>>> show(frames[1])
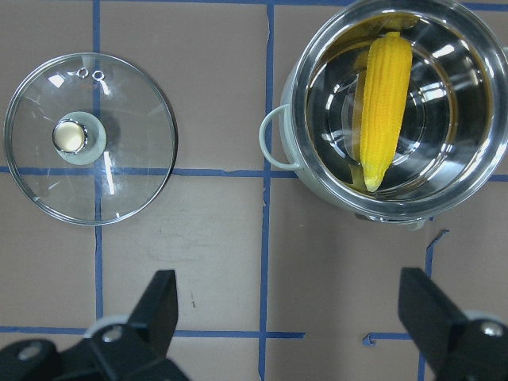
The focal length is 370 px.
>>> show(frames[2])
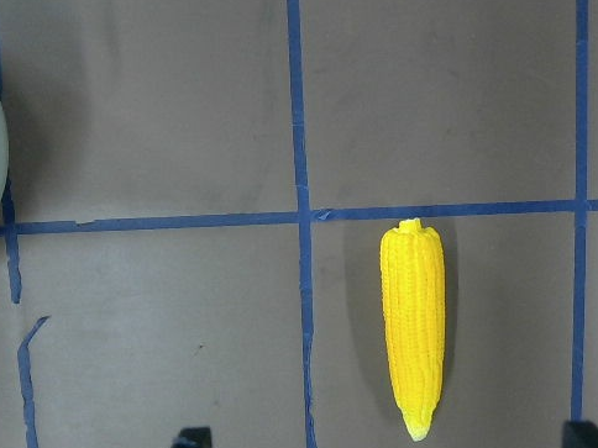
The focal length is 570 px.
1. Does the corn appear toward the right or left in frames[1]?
right
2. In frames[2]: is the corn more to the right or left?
right
